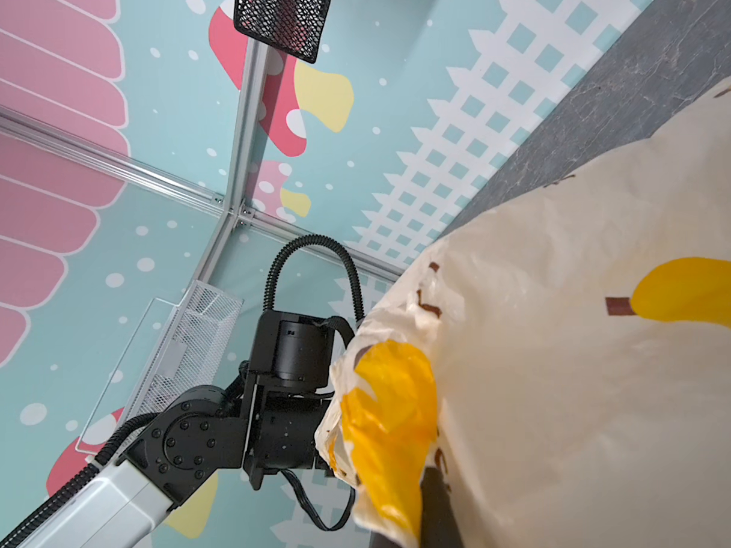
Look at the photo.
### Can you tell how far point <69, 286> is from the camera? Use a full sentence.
Point <69, 286> is at a depth of 77.9 cm.

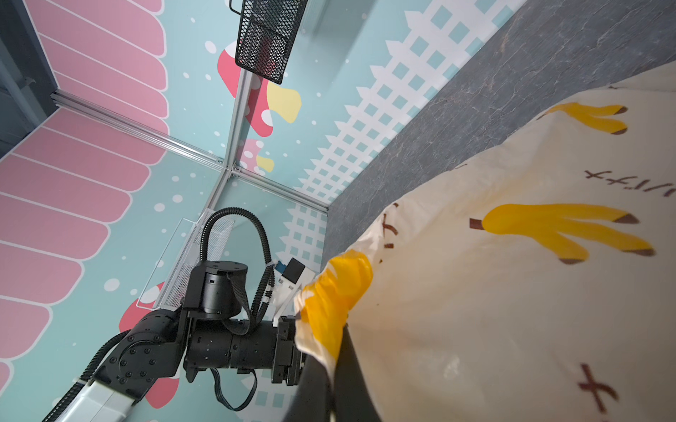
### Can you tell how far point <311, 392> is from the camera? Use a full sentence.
Point <311, 392> is at a depth of 6.3 cm.

